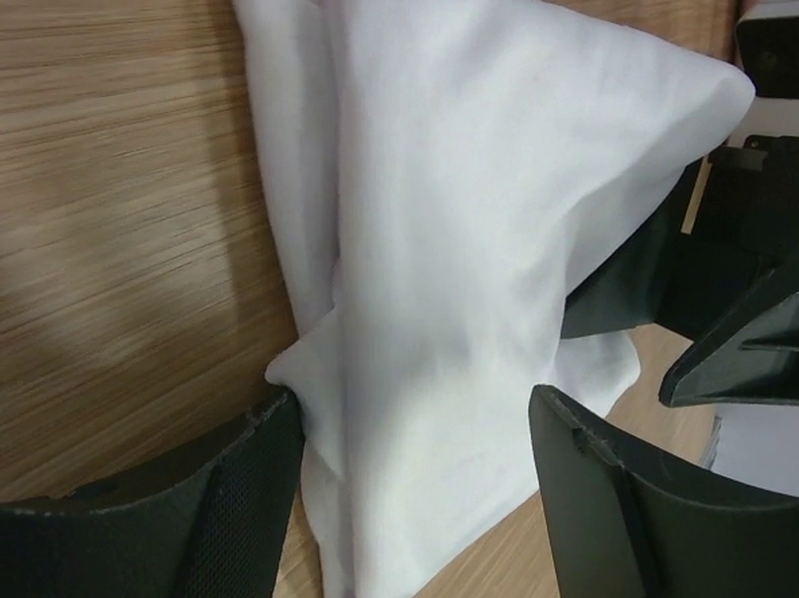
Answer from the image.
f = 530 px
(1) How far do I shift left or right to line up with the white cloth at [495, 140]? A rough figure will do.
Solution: Right by 0.02 m
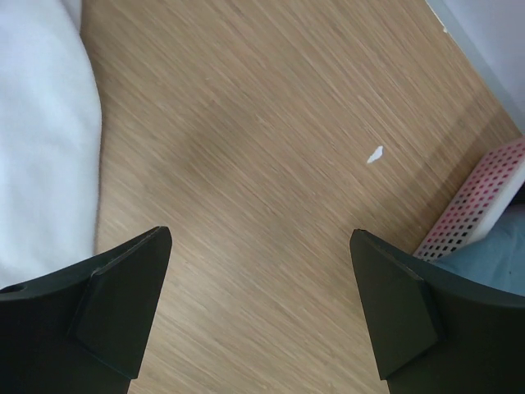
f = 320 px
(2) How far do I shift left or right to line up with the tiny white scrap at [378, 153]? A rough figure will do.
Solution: Right by 0.14 m
